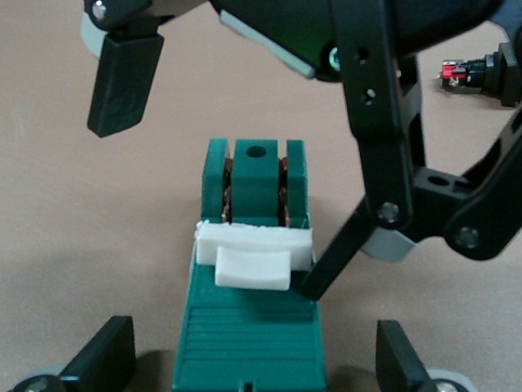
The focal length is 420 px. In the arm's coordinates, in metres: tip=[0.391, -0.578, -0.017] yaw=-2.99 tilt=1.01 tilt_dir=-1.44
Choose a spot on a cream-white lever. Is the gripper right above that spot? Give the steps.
Cream-white lever: at (253, 256)
Where the gripper would land: (254, 344)
Gap right in the picture: about 0.000 m
Gap up in the picture: about -0.003 m
Picture right, in the arm's axes = (cos(yaw), sin(yaw)) = (cos(-2.99), sin(-2.99)) = (-0.989, -0.151)
Picture up, in the arm's axes = (-sin(yaw), cos(yaw)) = (0.151, -0.989)
Move = gap right * picture right + gap up * picture up = 0.000 * (-0.989, -0.151) + (-0.003) * (0.151, -0.989) = (0.000, 0.003) m
New position = tip + move = (0.391, -0.578) + (0.000, 0.003) = (0.391, -0.575) m
Length of the move = sqrt(0.000^2 + 0.003^2) = 0.003 m
Lined up (within 0.02 m)? 0.003 < 0.02, so yes
